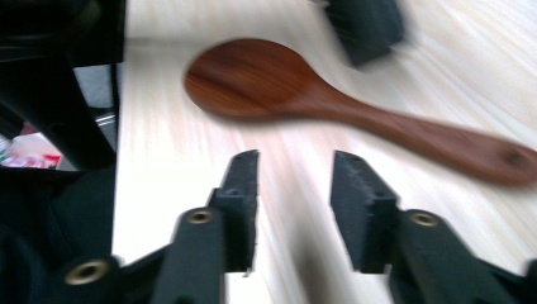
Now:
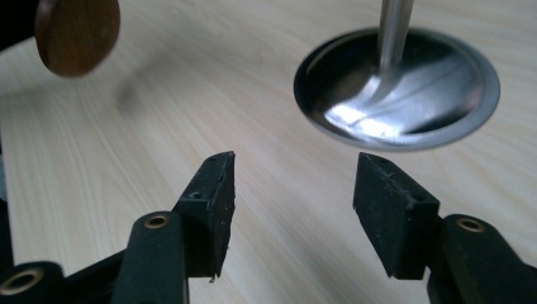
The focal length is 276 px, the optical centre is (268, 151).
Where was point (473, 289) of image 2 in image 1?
on the gripper
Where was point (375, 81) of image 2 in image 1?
out of view
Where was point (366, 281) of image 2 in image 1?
out of view
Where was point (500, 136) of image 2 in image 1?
out of view
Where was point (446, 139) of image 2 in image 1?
out of view
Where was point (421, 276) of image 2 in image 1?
on the gripper
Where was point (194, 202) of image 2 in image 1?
on the gripper
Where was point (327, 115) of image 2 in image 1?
out of view
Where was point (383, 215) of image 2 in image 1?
on the gripper
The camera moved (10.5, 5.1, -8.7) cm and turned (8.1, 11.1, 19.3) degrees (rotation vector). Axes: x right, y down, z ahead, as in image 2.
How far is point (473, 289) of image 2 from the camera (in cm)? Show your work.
Match in image 1: it moves with the camera, so can't triangulate
Depth by eye ≈ 4.9 cm
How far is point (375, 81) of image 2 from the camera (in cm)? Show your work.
Match in image 1: out of view, so can't triangulate
Depth by eye ≈ 20.4 cm
